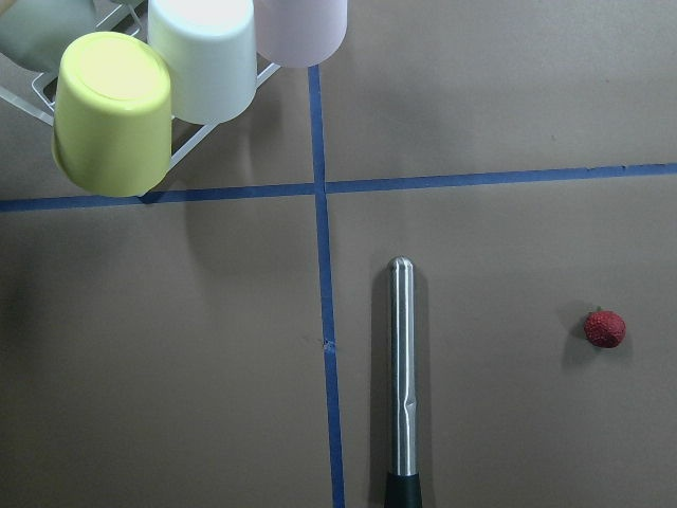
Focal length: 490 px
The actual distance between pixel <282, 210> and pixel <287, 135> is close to 6.4 cm.
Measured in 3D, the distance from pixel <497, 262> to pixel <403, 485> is 19.6 cm.
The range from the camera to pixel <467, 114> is 42.7 cm.
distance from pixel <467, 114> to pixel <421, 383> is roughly 23.4 cm
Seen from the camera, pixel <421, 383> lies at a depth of 41.2 cm.
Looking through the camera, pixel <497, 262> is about 41.9 cm away.
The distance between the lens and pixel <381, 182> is 42.3 cm.
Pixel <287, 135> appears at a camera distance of 42.3 cm.
